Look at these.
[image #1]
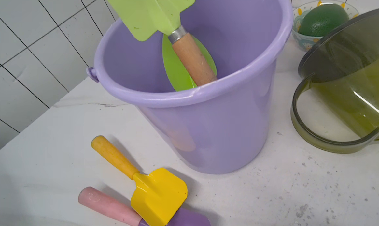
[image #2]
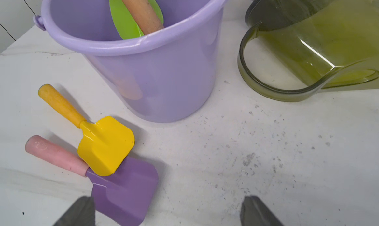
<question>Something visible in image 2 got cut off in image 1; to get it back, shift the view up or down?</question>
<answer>Down.</answer>
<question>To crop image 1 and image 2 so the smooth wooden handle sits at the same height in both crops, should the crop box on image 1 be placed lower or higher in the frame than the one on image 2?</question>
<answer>Lower.</answer>
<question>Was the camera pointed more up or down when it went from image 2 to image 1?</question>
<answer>Up.</answer>
